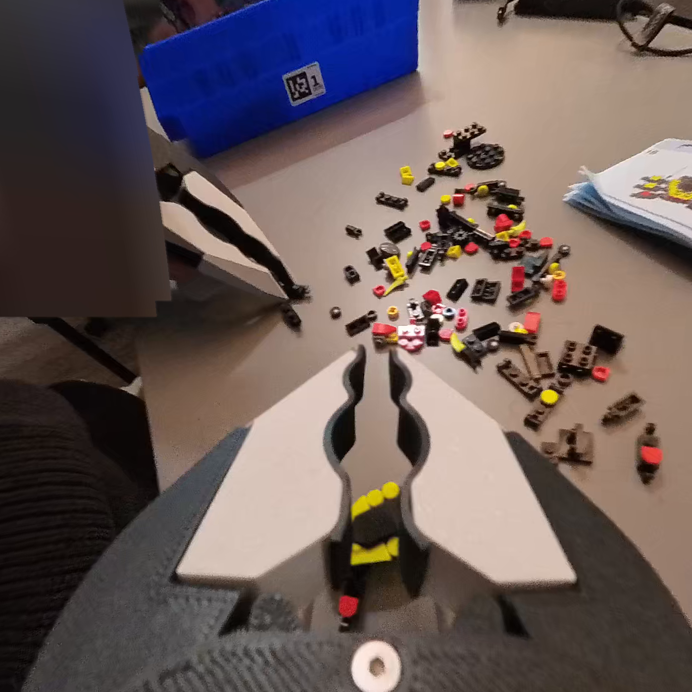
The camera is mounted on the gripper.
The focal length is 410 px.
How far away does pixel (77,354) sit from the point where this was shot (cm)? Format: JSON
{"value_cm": 151.3}
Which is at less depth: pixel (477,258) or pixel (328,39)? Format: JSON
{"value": "pixel (477,258)"}
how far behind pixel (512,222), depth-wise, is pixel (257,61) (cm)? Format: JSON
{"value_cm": 14.5}
